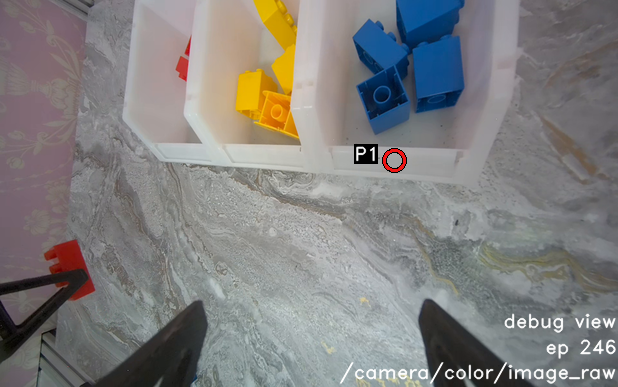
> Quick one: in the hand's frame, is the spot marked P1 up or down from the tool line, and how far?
3.1 cm up.
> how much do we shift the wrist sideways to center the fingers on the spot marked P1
6.6 cm to the right.
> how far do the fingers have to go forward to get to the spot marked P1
9.5 cm.
